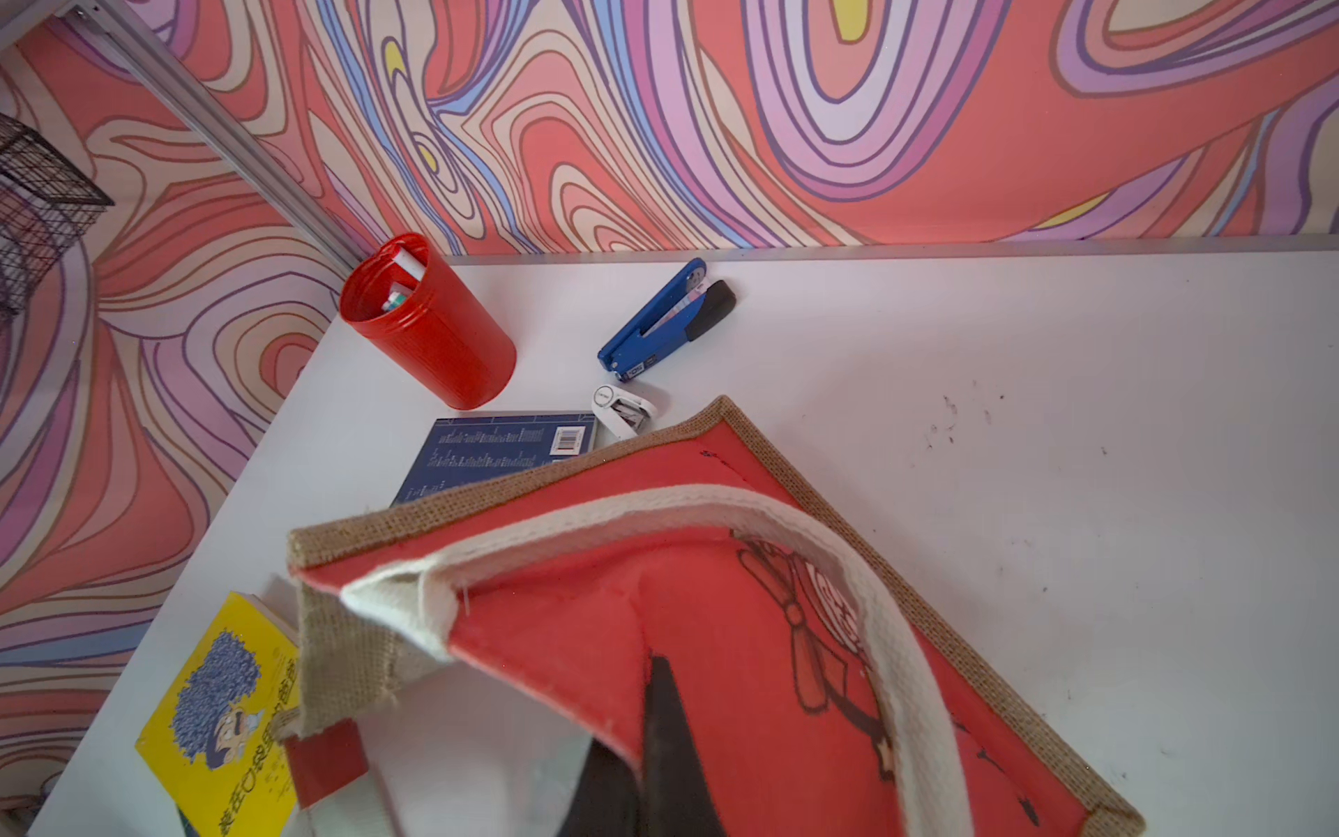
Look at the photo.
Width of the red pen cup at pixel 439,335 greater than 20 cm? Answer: no
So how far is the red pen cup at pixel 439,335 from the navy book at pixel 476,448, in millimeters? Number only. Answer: 112
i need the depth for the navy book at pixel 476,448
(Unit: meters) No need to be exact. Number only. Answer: 0.48
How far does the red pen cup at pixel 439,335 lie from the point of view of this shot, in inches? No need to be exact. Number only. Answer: 19
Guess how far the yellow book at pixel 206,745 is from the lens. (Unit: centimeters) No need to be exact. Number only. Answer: 42
